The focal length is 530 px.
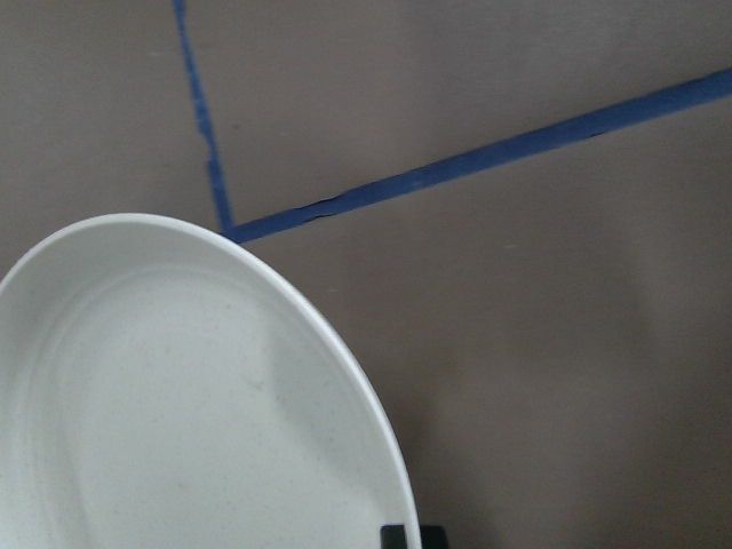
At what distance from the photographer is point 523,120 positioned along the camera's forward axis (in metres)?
0.218

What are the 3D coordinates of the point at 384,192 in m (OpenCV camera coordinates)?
(0.008, -0.036, 0.240)

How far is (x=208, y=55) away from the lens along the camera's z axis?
270mm

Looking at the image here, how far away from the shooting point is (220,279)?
0.184 metres

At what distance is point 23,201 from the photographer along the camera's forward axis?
12.41 inches

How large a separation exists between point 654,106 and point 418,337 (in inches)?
5.19

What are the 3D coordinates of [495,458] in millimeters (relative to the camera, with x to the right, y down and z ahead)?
(56, 80, 227)

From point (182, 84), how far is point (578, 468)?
0.262 meters

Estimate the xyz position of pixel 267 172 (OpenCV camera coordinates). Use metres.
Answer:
(-0.049, -0.050, 0.261)

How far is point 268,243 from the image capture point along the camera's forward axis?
263 mm

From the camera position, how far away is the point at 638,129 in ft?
0.666

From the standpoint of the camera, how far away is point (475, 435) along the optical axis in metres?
0.229

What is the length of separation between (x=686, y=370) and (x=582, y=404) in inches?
1.59

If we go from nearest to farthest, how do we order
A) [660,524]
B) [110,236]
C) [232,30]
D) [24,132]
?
[110,236] < [660,524] < [232,30] < [24,132]

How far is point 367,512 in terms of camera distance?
16.7 cm

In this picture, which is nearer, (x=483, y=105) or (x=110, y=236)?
(x=110, y=236)

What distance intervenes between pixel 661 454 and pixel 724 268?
2.97 inches

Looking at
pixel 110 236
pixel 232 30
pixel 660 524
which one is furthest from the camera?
pixel 232 30

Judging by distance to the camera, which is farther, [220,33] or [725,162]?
[220,33]

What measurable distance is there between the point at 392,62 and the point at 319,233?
85 millimetres

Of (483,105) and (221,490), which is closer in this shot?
(221,490)

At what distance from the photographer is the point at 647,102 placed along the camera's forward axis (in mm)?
201

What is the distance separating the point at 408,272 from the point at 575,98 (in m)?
0.099
